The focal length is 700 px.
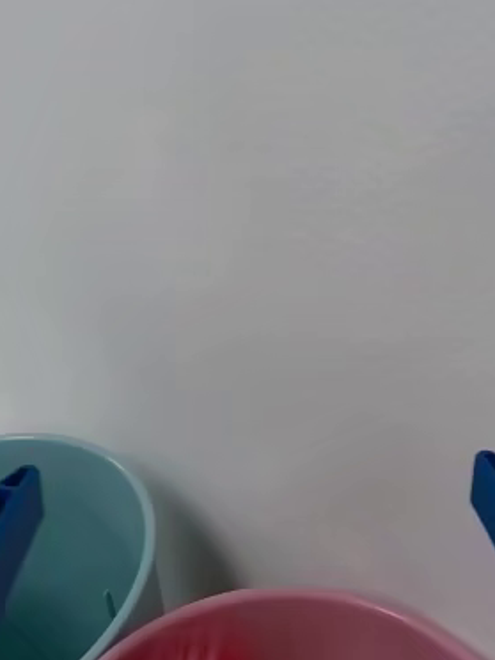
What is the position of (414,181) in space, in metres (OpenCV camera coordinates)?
(0.043, -0.038, 0.177)

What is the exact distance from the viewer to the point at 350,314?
0.214m

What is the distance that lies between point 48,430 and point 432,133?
0.351 metres

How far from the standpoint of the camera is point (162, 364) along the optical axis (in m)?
0.309

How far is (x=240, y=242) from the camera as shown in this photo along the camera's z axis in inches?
9.32

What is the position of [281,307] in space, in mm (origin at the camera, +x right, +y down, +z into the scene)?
(11, -8, 235)

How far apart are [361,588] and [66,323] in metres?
0.195

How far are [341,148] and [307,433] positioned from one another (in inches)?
4.26

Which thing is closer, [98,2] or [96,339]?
[98,2]

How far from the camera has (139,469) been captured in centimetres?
37.3

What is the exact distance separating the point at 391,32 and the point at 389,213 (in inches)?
1.84

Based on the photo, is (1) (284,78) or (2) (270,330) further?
(2) (270,330)

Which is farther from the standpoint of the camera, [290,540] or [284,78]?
[290,540]

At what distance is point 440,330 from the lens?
7.53 inches

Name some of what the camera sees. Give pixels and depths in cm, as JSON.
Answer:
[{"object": "pink bin", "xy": [366, 657], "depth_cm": 25.9}, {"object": "light blue bin", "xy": [66, 581], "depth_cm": 38.4}]

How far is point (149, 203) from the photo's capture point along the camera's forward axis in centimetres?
26.5

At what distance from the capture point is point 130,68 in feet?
0.788

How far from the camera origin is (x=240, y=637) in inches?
10.53
